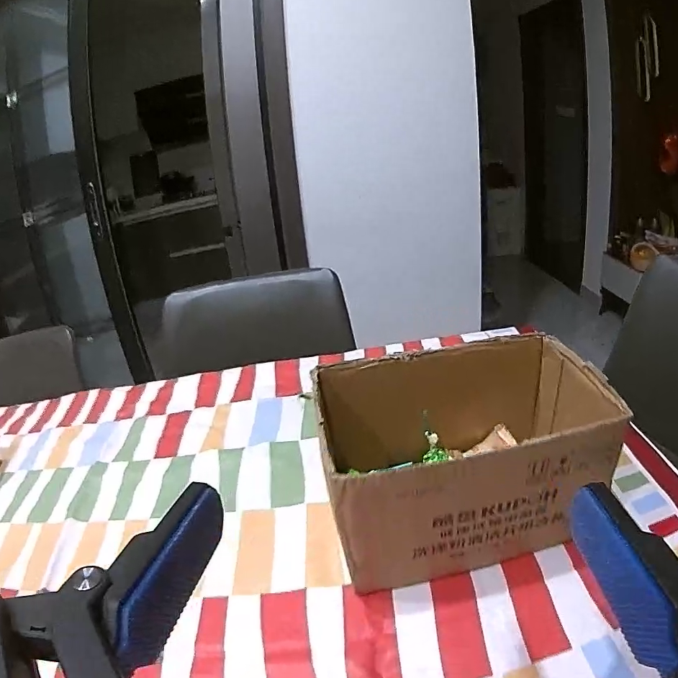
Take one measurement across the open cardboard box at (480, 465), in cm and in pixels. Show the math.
True size ≈ 20.4 cm
Edge pixels: (462, 343), (495, 564)
Size in pixels = √((495 − 462)² + (564 − 343)²) = 223 px
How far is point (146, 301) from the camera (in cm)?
320.6
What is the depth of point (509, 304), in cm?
274.0
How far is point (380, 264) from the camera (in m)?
1.466
